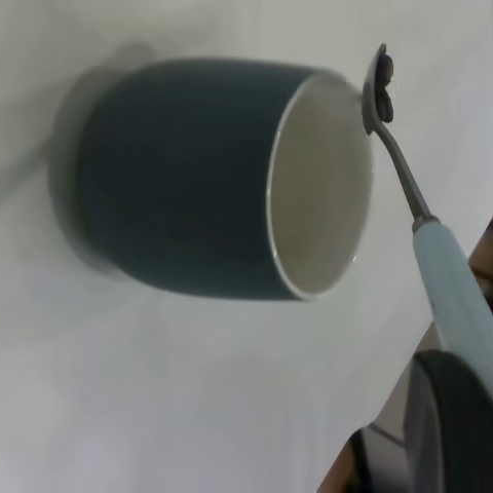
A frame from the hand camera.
What's the cup seen at (225, 169)'s width? Answer in a sentence. Measured across, the cup seen at (225, 169) comes to 11.6 centimetres.
